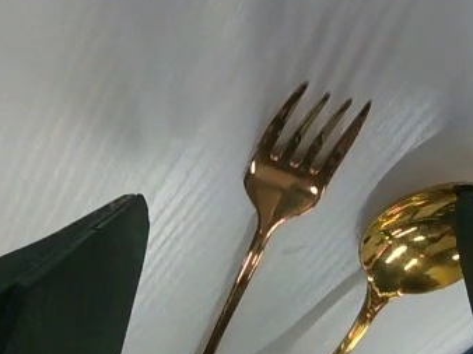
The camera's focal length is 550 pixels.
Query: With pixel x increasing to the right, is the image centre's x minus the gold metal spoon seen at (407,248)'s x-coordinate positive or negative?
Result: negative
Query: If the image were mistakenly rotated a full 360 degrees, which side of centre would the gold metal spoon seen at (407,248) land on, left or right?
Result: right
